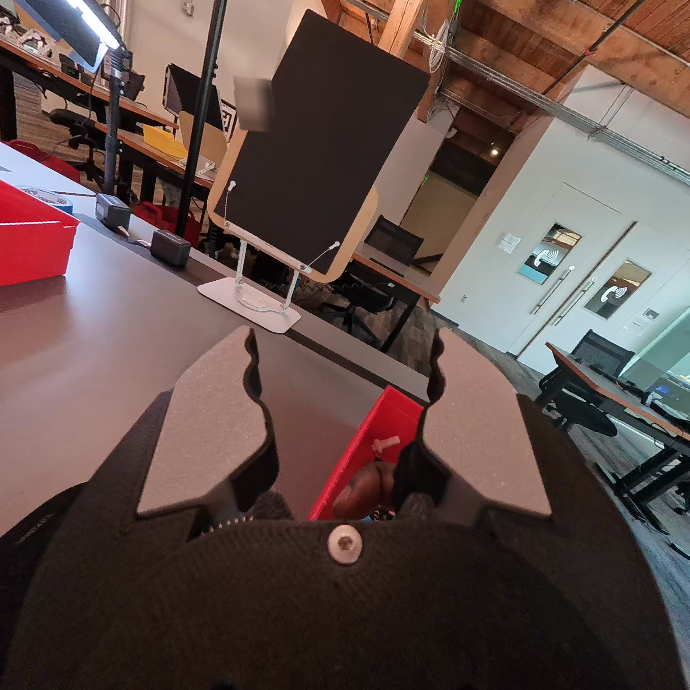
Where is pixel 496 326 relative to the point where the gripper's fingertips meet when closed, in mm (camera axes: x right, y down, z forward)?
(2474, -301, 4595)

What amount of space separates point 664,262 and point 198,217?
20.242 ft

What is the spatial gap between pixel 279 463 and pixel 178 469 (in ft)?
1.164

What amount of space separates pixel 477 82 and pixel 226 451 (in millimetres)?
6882

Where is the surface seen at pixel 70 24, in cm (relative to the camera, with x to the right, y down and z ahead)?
(-58.5, -68.4, 61.8)

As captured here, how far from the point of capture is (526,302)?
14.804 ft

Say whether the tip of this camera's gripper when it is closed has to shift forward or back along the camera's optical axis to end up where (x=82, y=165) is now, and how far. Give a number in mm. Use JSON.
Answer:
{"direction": "forward", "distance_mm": 2439}

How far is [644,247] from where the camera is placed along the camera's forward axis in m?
3.955

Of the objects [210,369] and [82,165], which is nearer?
[210,369]

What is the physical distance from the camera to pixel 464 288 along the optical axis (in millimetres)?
4641

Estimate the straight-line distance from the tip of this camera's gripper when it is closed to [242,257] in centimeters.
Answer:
64.6

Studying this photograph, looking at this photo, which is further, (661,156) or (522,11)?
(661,156)

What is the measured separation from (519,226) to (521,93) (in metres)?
1.541

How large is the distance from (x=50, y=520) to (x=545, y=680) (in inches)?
13.34

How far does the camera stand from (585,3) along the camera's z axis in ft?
9.149

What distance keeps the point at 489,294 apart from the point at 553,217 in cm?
127.8

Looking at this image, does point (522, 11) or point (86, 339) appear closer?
point (86, 339)

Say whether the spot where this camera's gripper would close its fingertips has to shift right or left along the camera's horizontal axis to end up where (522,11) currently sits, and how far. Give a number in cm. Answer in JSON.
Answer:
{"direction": "right", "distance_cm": 178.3}

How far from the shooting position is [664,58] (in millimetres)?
2833

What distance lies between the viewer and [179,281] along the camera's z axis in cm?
66.0

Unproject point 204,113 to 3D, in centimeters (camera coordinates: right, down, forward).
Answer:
(-69.9, -115.3, 143.9)

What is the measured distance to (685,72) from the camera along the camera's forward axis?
2841 millimetres

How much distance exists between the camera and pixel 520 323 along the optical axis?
464.1 cm

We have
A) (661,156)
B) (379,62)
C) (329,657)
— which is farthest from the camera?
(661,156)

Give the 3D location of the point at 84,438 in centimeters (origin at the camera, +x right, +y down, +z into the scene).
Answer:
(-27.6, 9.9, 30.6)

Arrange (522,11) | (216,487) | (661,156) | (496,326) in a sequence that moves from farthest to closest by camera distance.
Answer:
(496,326)
(661,156)
(522,11)
(216,487)

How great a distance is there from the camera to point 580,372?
6.415 ft
